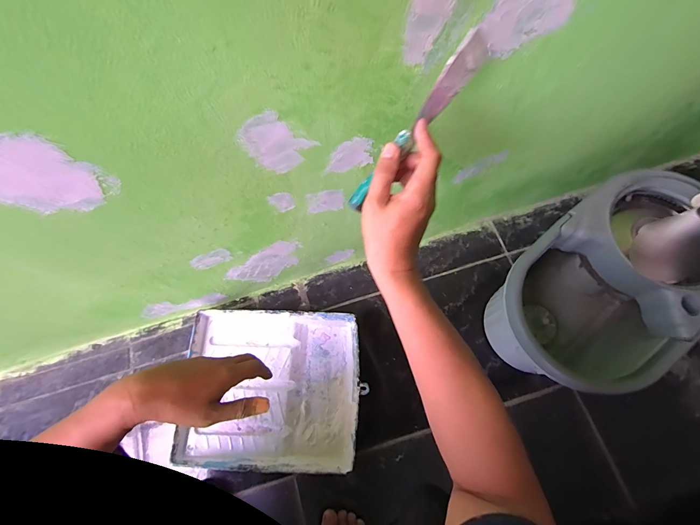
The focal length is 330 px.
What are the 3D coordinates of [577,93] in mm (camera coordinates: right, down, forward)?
(321, -238, 465)

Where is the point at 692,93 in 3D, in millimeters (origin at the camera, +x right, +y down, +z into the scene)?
(595, -293, 571)

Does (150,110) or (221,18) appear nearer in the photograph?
(221,18)

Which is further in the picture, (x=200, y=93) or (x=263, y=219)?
(x=263, y=219)

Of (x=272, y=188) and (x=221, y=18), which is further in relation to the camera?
(x=272, y=188)

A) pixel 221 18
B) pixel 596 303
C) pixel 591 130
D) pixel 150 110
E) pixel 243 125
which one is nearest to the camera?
pixel 221 18

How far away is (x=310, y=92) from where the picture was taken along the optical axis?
1.055ft

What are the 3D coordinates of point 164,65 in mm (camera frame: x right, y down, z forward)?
(-143, -152, 254)

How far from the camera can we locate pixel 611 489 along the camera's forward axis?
617mm

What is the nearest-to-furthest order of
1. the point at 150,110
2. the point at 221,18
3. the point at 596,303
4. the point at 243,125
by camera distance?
the point at 221,18
the point at 150,110
the point at 243,125
the point at 596,303

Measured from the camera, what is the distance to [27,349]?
0.671 meters

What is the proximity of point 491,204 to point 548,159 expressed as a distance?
0.138 meters

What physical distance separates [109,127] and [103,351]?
65.1 centimetres

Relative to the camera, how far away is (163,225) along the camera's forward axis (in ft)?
1.447

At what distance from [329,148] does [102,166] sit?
236 millimetres

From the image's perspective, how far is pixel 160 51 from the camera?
0.800 feet

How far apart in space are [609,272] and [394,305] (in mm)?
473

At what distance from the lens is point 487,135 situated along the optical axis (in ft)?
1.574

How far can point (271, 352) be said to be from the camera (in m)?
0.694

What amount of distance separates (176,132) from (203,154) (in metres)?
0.038

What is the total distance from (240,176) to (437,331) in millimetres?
288

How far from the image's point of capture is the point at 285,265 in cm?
68.3

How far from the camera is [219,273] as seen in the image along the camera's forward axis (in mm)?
617
